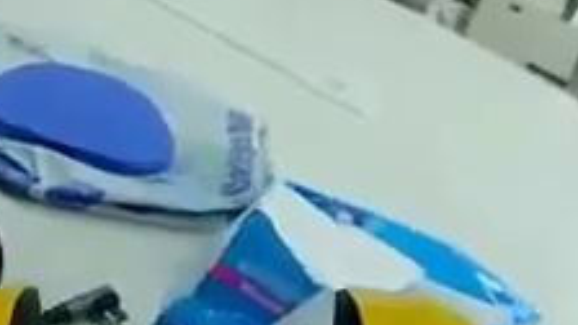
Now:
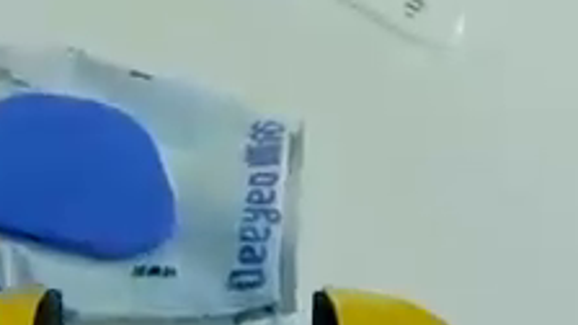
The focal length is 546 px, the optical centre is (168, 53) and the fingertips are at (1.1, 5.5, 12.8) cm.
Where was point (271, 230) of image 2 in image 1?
[253, 160]
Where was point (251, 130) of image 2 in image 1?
[230, 114]
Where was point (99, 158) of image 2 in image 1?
[114, 110]
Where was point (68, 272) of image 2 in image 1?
[93, 172]
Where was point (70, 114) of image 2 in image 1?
[91, 81]
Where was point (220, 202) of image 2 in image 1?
[210, 151]
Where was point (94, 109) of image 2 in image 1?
[110, 81]
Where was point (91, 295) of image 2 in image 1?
[113, 186]
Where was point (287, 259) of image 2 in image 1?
[268, 176]
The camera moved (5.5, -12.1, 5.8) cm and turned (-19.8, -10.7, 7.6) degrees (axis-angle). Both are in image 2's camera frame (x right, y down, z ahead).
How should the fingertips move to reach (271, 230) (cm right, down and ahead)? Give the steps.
Same point in image 1: (253, 160)
Lens distortion: small
Corrected for the turn = (253, 160) rotated by (19.8, 10.7, -7.6) degrees = (363, -50)
Disparity in y = -50 − 230 = -280 px
Pixels from centre = -50 − 53 = -103 px
Depth = (focal length × move down − pixels from centre × move ahead) ÷ disparity = (546 × (-12.1) − (-103) × 5.8) ÷ (-280) = (-6606.6 − (-597.4)) ÷ (-280) = -6009.2 ÷ (-280) = 21.5 cm
Right of the camera ≈ 4.3 cm
Down from the camera ≈ 7.4 cm
Offset = (right, down, depth) − fingertips = (4.3, 7.4, 21.5) − (1.1, 5.5, 12.8) = (3.2, 1.9, 8.7) cm
Is that point where the fingertips would close? no
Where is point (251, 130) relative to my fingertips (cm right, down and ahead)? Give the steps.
Same point in image 1: (230, 114)
Lens distortion: small
Corrected for the turn = (230, 114) rotated by (19.8, 10.7, -7.6) degrees = (335, -95)
Disparity in y = -95 − 130 = -225 px
Pixels from centre = -95 − 53 = -148 px
Depth = (focal length × move down − pixels from centre × move ahead) ÷ disparity = (546 × (-12.1) − (-148) × 5.8) ÷ (-225) = (-6606.6 − (-858.4)) ÷ (-225) = -5748.2 ÷ (-225) = 25.5 cm
Right of the camera = (x − centre x) × depth ÷ focal length = (251 − 168) × 25.5 ÷ 546 = 3.9 cm
Down from the camera = (y − centre y) × depth ÷ focal length = (130 − 53) × 25.5 ÷ 546 = 3.6 cm
Offset = (right, down, depth) − fingertips = (3.9, 3.6, 25.5) − (1.1, 5.5, 12.8) = (2.8, -1.9, 12.7) cm
Is that point where the fingertips would close? no
